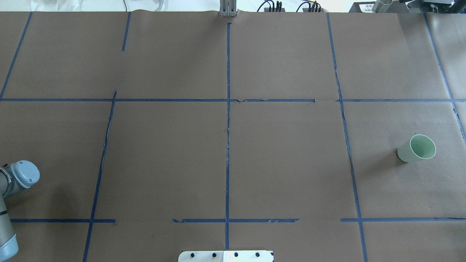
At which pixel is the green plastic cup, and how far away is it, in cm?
(405, 153), 79.0 cm
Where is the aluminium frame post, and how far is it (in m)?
(227, 8), 0.990 m
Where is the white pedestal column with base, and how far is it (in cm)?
(206, 255), 71.0 cm
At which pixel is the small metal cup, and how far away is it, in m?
(378, 7), 1.079 m
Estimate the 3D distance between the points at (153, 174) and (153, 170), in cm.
1.5
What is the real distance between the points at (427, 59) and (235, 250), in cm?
99.3
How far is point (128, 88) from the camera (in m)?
0.906
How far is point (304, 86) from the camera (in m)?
0.924
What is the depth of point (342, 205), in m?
0.772
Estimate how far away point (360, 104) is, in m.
0.895
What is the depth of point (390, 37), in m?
0.999
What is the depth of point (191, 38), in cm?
99.0
